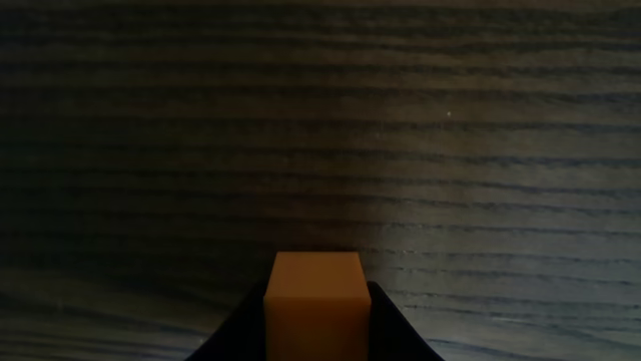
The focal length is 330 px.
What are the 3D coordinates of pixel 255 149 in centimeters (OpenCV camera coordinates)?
(-1.7, -1.0, 9.9)

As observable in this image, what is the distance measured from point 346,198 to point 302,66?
42mm

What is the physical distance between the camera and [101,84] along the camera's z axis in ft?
0.309

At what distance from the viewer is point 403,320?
73 millimetres

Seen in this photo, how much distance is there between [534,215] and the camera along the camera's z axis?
4.28 inches

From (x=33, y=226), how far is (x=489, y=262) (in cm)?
15.0

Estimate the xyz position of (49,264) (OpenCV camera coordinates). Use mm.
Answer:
(-85, 27, 104)

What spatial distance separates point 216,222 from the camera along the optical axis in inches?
4.04

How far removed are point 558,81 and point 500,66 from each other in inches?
0.77

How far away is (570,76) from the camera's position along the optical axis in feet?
0.330

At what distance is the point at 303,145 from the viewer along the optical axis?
0.326ft

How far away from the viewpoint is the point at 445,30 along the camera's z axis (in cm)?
9.5

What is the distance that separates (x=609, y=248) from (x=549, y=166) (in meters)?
0.038

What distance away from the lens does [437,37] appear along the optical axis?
96 millimetres

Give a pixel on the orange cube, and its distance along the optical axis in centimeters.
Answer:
(314,301), 7.8 centimeters
